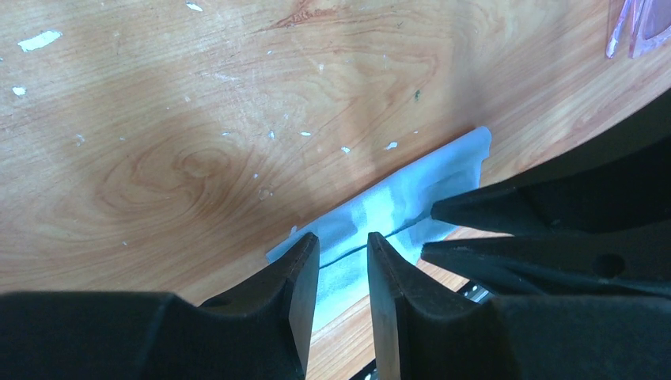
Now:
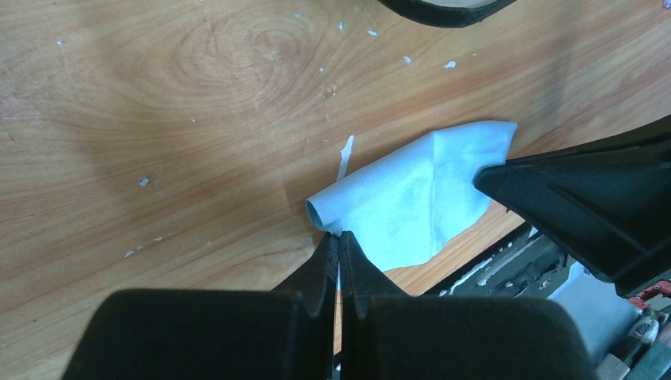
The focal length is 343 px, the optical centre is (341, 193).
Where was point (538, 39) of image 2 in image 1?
[482, 106]
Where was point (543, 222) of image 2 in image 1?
moved
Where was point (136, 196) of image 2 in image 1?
hidden
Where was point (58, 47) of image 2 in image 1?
out of view
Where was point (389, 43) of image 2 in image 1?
[325, 139]
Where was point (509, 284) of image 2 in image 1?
hidden
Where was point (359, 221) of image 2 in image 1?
hidden
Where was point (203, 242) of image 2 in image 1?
hidden
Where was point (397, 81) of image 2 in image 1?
[337, 170]
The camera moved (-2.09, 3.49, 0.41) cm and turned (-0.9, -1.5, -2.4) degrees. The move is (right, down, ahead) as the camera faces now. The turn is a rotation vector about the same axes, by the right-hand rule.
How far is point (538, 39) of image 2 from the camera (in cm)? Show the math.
Match in image 1: (482, 106)
Lens distortion: small
With the camera's turn undone = (482, 106) rotated by (0.9, 1.5, 2.4) degrees = (497, 105)
Shift in y = 105 - 39 = 66 px
Pixels from centre = 105 - 193 = -88 px
Depth = (focal length * move down - pixels from centre * move ahead) / shift = (343 * 3.49 - (-88) * 0.41) / 66 = (1197.07 - (-36.08)) / 66 = 1233.15 / 66 = 18.7 cm
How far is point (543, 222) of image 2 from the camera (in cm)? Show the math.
Match in image 1: it moved, so can't triangulate
Depth ≈ 18.2 cm
